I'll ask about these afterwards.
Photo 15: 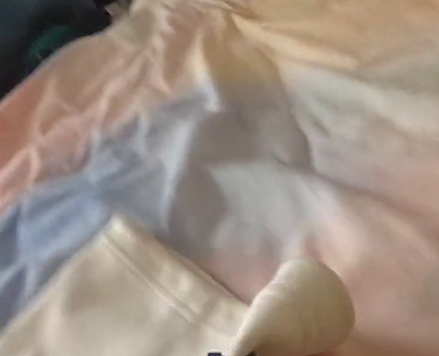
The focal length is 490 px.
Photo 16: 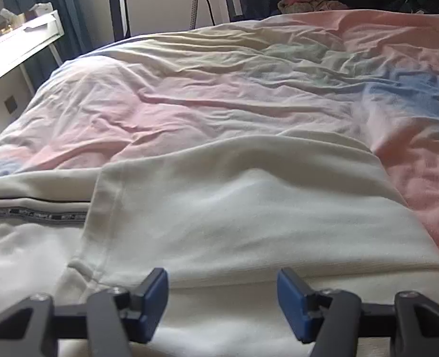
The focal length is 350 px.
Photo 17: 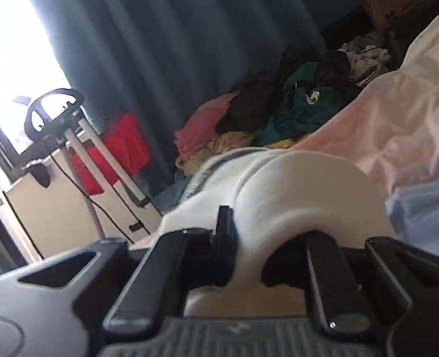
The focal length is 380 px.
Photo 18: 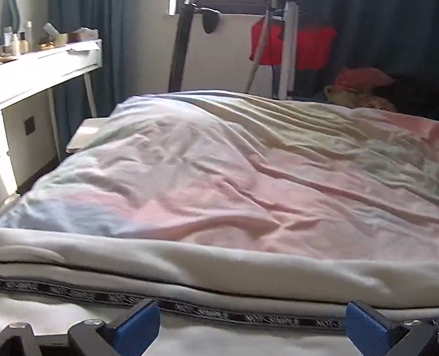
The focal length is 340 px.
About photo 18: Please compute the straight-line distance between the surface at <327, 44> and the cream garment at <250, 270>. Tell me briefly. Best guess: 132.5 cm.
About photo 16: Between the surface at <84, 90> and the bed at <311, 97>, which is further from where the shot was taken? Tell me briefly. It would be the surface at <84, 90>.
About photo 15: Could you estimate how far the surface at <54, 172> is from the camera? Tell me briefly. Its depth is about 53.1 cm.
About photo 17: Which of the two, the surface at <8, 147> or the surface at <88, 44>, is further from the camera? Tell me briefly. The farther one is the surface at <8, 147>.
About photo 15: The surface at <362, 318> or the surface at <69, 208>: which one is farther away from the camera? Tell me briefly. The surface at <69, 208> is deeper.
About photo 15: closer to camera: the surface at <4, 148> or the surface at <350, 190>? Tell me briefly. It looks like the surface at <350, 190> is nearer.
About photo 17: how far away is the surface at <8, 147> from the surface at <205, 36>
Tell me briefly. I'd say 124.4 cm.
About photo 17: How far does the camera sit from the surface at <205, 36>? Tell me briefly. Estimated at 167.2 cm.
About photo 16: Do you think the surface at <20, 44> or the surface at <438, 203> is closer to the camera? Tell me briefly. Pretty sure it's the surface at <438, 203>.
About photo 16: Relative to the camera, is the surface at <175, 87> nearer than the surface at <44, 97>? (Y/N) Y
